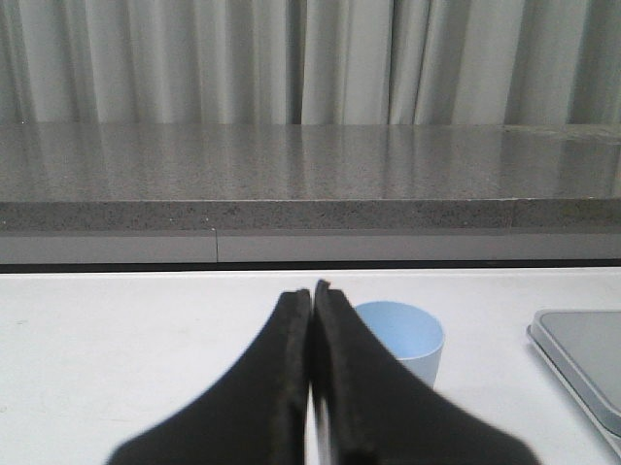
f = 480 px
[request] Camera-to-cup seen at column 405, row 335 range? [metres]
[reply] 0.385
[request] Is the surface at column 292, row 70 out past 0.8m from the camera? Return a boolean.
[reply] true
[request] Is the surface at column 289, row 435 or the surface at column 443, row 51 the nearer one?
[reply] surface at column 289, row 435
